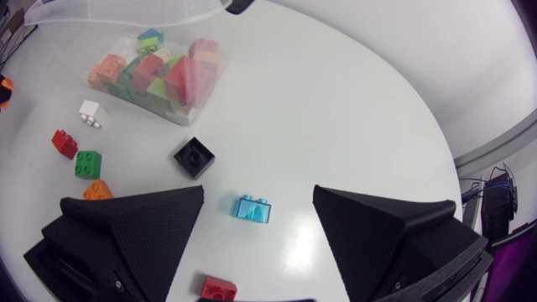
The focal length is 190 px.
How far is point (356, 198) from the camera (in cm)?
6.9
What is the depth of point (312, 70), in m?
0.310
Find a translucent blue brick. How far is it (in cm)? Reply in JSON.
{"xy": [252, 208], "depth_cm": 17.5}
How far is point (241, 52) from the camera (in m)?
0.287
